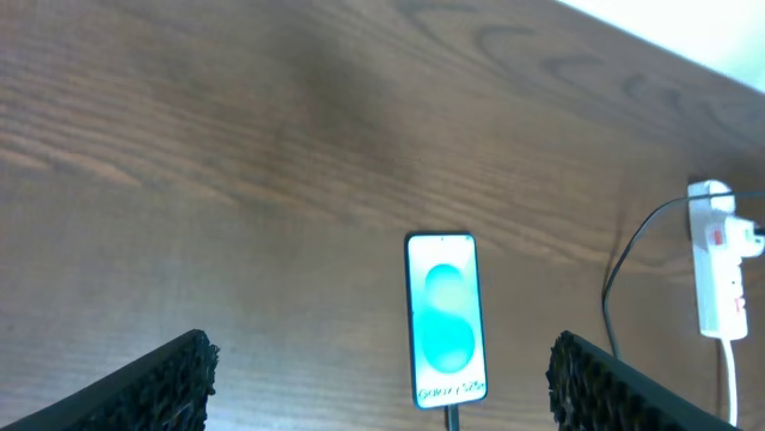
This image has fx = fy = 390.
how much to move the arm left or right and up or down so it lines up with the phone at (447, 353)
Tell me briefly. 58mm to the right and 202mm down.
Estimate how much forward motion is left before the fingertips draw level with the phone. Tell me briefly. Looks like 198mm.
